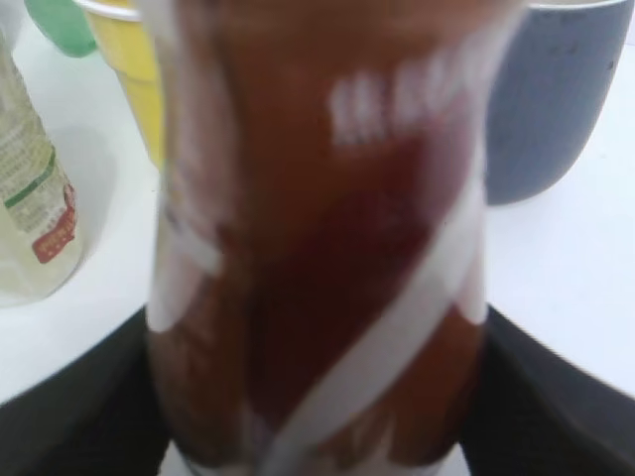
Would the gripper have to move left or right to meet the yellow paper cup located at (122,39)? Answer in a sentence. Relative to the gripper, the yellow paper cup located at (122,39) is on the left.
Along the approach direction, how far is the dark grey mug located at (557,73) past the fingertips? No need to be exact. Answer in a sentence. In the gripper's forward direction, the gap from the tips to the dark grey mug located at (557,73) measures 6cm.
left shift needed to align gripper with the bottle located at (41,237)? Yes
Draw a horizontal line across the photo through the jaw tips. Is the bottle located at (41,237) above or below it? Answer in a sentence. The bottle located at (41,237) appears above the jaw tips in the photo.
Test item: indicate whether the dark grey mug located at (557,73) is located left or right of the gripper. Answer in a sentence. The dark grey mug located at (557,73) lies to the gripper's right.
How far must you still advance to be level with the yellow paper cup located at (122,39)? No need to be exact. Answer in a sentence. The yellow paper cup located at (122,39) lies ahead of the gripper tips, along the gripper axis, by 7cm.
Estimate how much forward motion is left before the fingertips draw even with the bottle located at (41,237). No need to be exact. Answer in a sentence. Counting only the direction the gripper points, the bottle located at (41,237) is ahead of the jaw tips by 4cm.
